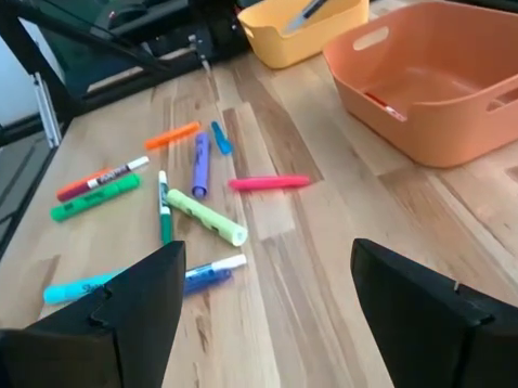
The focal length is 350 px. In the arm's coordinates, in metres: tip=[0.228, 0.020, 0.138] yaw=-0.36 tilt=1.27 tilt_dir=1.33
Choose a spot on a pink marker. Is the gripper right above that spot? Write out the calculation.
Pink marker: pixel (284, 181)
Where the gripper would land: below the picture
Gap right in the picture ≈ -0.014 m
Gap up in the picture ≈ 0.217 m
Picture right, in the arm's axes = (cos(yaw), sin(yaw)) = (cos(-0.36), sin(-0.36)) = (0.936, -0.352)
Picture up, in the arm's axes = (-sin(yaw), cos(yaw)) = (0.352, 0.936)
Move = gap right × picture right + gap up × picture up = -0.014 × (0.936, -0.352) + 0.217 × (0.352, 0.936) = (0.063, 0.208) m
Goal = tip + move = (0.228, 0.020) + (0.063, 0.208) = (0.291, 0.228) m
Length of the move = √(0.063² + 0.208²) = 0.217 m
Lined up (within 0.02 m)? 0.217 ≥ 0.02, so no
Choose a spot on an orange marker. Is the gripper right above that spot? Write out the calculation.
Orange marker: pixel (157, 142)
Where the gripper would land: below the picture
Gap right in the picture ≈ -0.191 m
Gap up in the picture ≈ 0.382 m
Picture right, in the arm's axes = (cos(yaw), sin(yaw)) = (cos(-0.36), sin(-0.36)) = (0.936, -0.352)
Picture up, in the arm's axes = (-sin(yaw), cos(yaw)) = (0.352, 0.936)
Move = gap right × picture right + gap up × picture up = -0.191 × (0.936, -0.352) + 0.382 × (0.352, 0.936) = (-0.044, 0.425) m
Goal = tip + move = (0.228, 0.020) + (-0.044, 0.425) = (0.184, 0.445) m
Length of the move = √((-0.044)² + 0.425²) = 0.427 m
Lined up (within 0.02 m)? 0.427 ≥ 0.02, so no
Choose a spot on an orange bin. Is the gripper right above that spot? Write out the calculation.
Orange bin: pixel (451, 68)
Where the gripper would land: below the picture
Gap right in the picture ≈ 0.200 m
Gap up in the picture ≈ 0.336 m
Picture right, in the arm's axes = (cos(yaw), sin(yaw)) = (cos(-0.36), sin(-0.36)) = (0.936, -0.352)
Picture up, in the arm's axes = (-sin(yaw), cos(yaw)) = (0.352, 0.936)
Move = gap right × picture right + gap up × picture up = 0.200 × (0.936, -0.352) + 0.336 × (0.352, 0.936) = (0.305, 0.244) m
Goal = tip + move = (0.228, 0.020) + (0.305, 0.244) = (0.533, 0.264) m
Length of the move = √(0.305² + 0.244²) = 0.391 m
Lined up (within 0.02 m)? 0.391 ≥ 0.02, so no
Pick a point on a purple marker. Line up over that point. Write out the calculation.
Purple marker: pixel (201, 177)
Where the gripper would land: below the picture
Gap right in the picture ≈ -0.108 m
Gap up in the picture ≈ 0.254 m
Picture right, in the arm's axes = (cos(yaw), sin(yaw)) = (cos(-0.36), sin(-0.36)) = (0.936, -0.352)
Picture up, in the arm's axes = (-sin(yaw), cos(yaw)) = (0.352, 0.936)
Move = gap right × picture right + gap up × picture up = -0.108 × (0.936, -0.352) + 0.254 × (0.352, 0.936) = (-0.012, 0.276) m
Goal = tip + move = (0.228, 0.020) + (-0.012, 0.276) = (0.216, 0.296) m
Length of the move = √((-0.012)² + 0.276²) = 0.276 m
Lined up before moving (within 0.02 m)? 0.276 ≥ 0.02, so no
